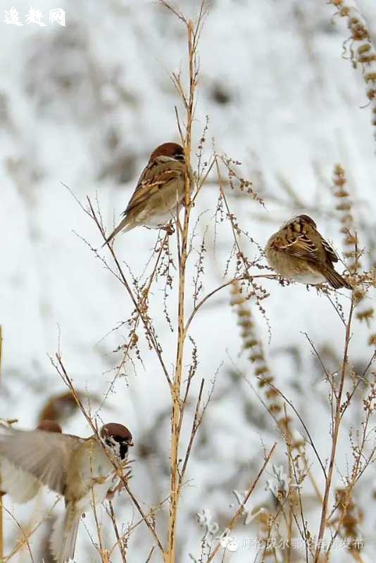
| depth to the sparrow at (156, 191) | 1.41 m |
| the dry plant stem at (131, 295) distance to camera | 1.13 m |
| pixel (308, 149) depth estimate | 1.87 m |
